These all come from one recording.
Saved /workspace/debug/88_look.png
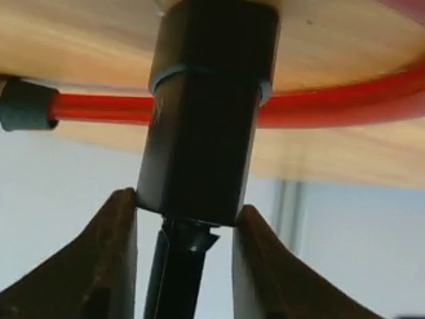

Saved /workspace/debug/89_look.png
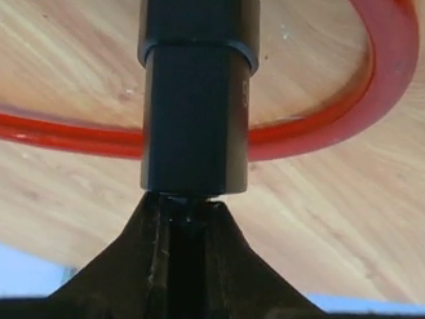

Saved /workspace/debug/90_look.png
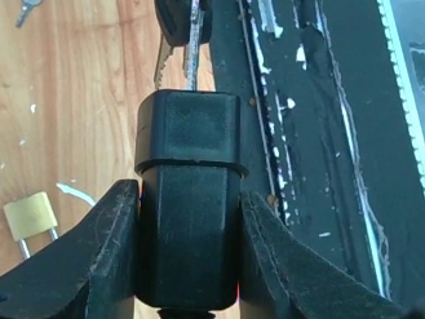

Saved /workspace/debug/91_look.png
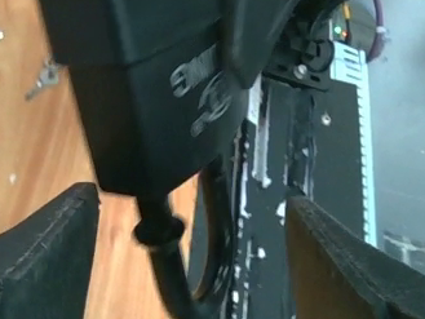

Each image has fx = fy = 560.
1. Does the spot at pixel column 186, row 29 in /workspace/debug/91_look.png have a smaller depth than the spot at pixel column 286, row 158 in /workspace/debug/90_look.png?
yes
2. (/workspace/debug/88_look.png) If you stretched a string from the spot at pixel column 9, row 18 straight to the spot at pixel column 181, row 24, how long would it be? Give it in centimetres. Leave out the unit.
6.3
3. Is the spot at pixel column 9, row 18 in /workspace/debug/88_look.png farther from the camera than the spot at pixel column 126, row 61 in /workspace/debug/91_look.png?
yes
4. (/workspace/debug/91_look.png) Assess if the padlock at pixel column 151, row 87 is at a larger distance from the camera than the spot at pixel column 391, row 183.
no
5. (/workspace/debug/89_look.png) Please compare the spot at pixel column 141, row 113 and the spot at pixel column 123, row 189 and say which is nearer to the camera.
spot at pixel column 141, row 113
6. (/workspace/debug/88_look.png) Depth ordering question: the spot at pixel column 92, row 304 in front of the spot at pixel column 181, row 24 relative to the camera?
yes
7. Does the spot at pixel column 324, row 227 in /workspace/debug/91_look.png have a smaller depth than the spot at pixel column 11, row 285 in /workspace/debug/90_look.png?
no
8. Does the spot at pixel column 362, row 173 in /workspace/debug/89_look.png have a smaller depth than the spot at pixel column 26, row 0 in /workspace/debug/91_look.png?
yes
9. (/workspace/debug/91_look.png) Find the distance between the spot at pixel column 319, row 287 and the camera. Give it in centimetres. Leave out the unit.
10.8
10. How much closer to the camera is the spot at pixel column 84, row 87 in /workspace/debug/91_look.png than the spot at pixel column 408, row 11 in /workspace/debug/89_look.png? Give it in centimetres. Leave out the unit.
2.6
